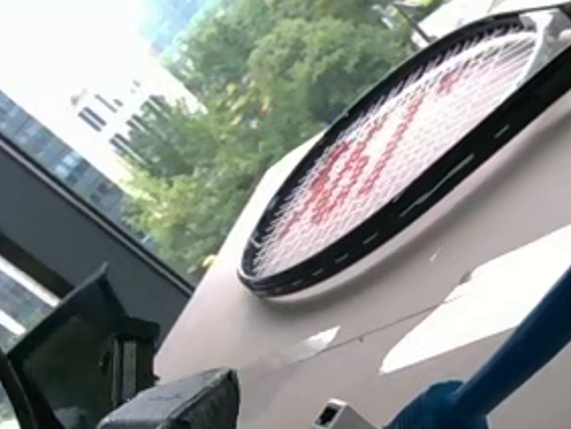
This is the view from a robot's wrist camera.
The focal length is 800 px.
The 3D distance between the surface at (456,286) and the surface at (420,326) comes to 3.0 cm.
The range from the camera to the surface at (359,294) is 52.2 cm.
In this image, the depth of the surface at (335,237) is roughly 59.7 cm.
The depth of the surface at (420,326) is 42.9 cm.
